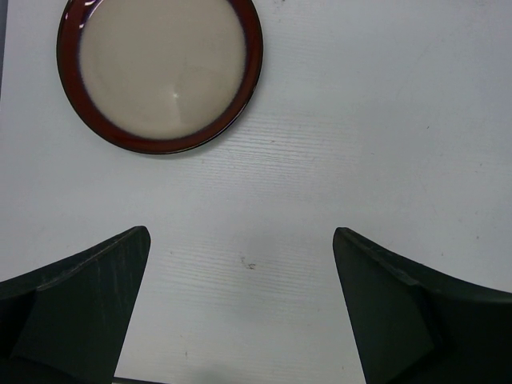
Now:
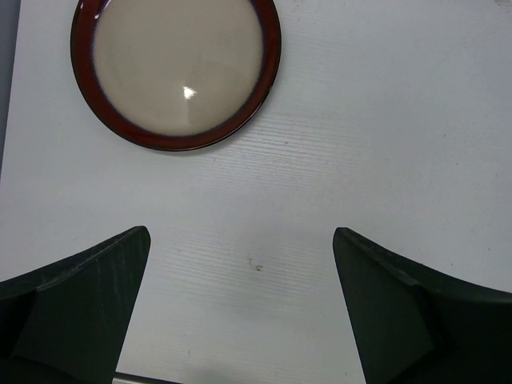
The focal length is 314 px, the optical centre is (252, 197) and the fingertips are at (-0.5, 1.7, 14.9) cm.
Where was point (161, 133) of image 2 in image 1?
[149, 137]
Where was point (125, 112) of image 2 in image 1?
[113, 118]
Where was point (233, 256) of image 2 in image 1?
[225, 256]
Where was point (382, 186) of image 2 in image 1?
[369, 180]
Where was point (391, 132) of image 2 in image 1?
[376, 126]
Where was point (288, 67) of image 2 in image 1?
[271, 67]
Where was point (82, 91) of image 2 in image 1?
[70, 99]
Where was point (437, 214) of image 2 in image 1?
[425, 206]
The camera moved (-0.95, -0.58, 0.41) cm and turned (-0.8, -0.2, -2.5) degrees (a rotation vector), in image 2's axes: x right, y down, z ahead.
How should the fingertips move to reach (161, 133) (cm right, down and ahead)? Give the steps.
Same point in image 1: (149, 137)
Lens distortion: small
Without the rotation = (149, 137) rotated by (0.8, 0.2, 2.5) degrees = (153, 128)
Parallax in x = 153 - 161 = -8 px, too small to triangulate
Depth ≈ 30.9 cm
Right of the camera = (x - centre x) * depth / focal length = (161 - 252) * 30.9 / 314 = -9.0 cm
Down from the camera = (y - centre y) * depth / focal length = (133 - 197) * 30.9 / 314 = -6.3 cm
Offset = (right, down, depth) - fingertips = (-9.0, -6.3, 30.9) - (-0.5, 1.7, 14.9) = (-8.5, -8.0, 16.0) cm
If I closed now, would that point be between the fingertips? no
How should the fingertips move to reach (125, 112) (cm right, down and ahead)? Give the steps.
Same point in image 1: (113, 118)
Lens distortion: small
Without the rotation = (113, 118) rotated by (0.8, 0.2, 2.5) degrees = (117, 107)
Parallax in x = 117 - 125 = -8 px, too small to triangulate
Depth ≈ 31.1 cm
Right of the camera ≈ -12.8 cm
Down from the camera ≈ -8.5 cm
Offset = (right, down, depth) - fingertips = (-12.8, -8.5, 31.1) - (-0.5, 1.7, 14.9) = (-12.3, -10.2, 16.2) cm
If I closed now, would that point be between the fingertips? no
